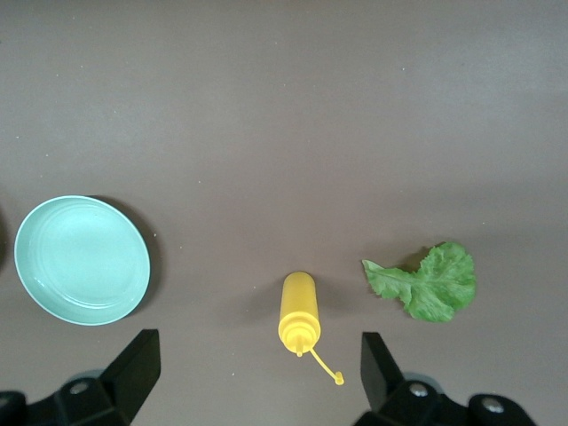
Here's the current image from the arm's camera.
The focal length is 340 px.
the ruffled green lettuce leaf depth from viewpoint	0.50 m
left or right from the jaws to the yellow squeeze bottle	right
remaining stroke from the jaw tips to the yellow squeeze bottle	0.20 m
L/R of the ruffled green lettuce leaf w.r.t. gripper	right
